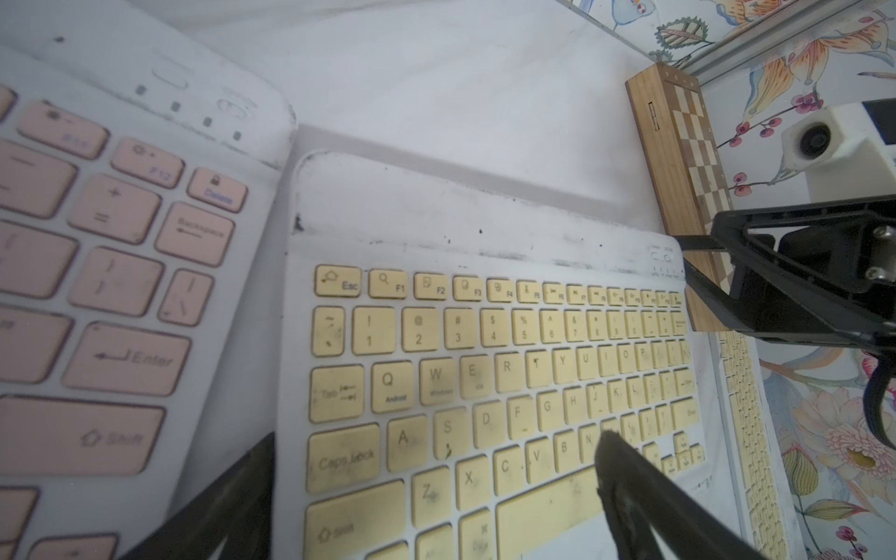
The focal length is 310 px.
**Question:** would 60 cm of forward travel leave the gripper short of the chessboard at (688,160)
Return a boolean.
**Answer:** False

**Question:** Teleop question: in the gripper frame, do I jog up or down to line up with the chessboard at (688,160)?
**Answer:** Up

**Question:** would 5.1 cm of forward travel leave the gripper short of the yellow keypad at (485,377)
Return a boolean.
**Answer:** False

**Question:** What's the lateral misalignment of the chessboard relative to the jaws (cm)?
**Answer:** Right: 22.6 cm

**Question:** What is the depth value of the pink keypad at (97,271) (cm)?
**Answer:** About 7.7 cm

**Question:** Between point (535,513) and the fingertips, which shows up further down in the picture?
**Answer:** Point (535,513)

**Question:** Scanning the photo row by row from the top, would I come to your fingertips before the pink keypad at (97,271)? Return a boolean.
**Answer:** False

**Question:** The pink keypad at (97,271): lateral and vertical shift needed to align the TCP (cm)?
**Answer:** Left: 8.6 cm; up: 5.4 cm

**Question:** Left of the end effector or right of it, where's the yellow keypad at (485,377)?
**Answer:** Right

